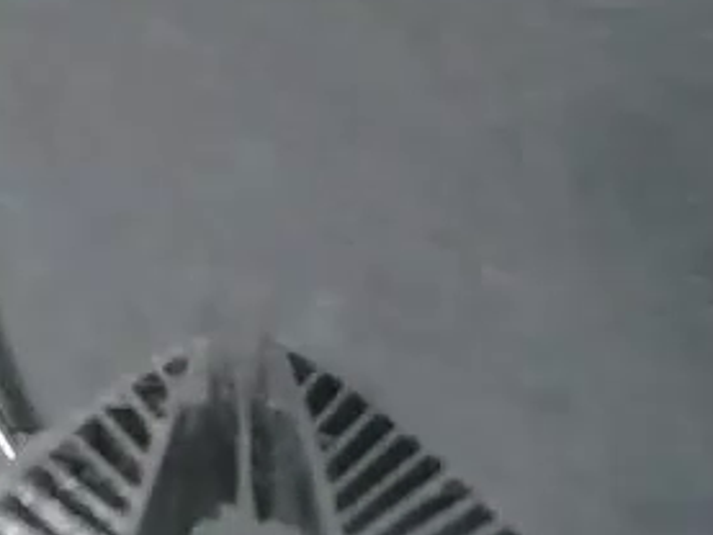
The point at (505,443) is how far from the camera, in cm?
Along the camera's viewing axis, the point at (505,443) is 17.3 cm out.
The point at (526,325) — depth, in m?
The range from the camera to the point at (526,325) is 0.175 m.
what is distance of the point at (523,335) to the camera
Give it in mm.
The range from the camera to the point at (523,335) is 175 mm.
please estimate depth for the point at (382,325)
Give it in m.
The range from the camera to the point at (382,325) is 0.186 m.
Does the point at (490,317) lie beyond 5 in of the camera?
Yes
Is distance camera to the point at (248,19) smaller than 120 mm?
No
